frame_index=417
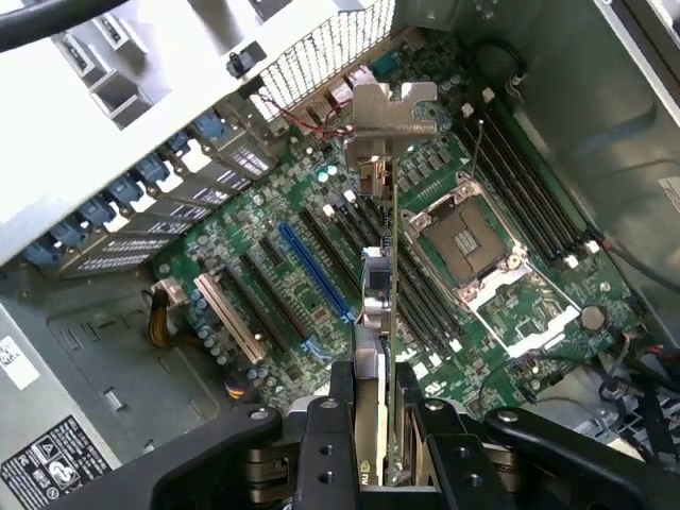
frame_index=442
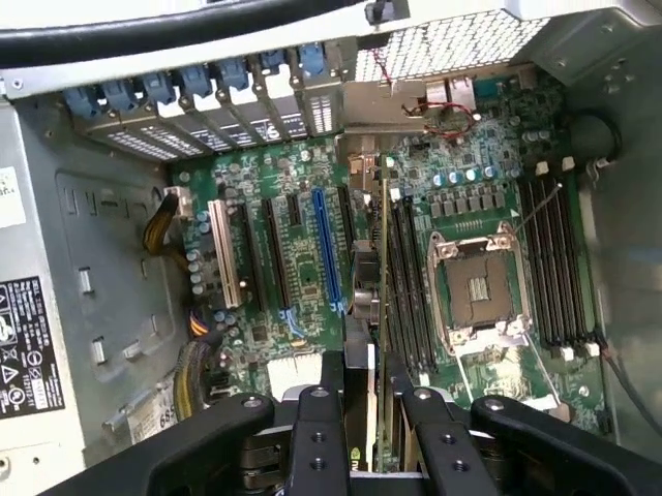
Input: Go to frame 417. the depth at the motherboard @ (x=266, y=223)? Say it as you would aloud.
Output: Thirty-five centimetres.
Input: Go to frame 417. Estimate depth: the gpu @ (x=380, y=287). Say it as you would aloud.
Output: Fifteen centimetres.
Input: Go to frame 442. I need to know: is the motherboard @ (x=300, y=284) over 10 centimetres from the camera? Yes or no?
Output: Yes.
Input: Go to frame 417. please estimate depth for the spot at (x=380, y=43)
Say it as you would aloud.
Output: Thirty-one centimetres.
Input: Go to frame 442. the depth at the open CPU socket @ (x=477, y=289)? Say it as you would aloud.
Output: Thirty-three centimetres.
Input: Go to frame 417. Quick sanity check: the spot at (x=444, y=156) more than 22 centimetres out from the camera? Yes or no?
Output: Yes.
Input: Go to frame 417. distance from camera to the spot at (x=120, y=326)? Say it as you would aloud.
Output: Twenty-nine centimetres.
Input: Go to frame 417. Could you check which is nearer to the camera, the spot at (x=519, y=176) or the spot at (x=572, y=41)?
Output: The spot at (x=572, y=41).
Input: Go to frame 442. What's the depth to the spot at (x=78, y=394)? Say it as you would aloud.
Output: Nineteen centimetres.
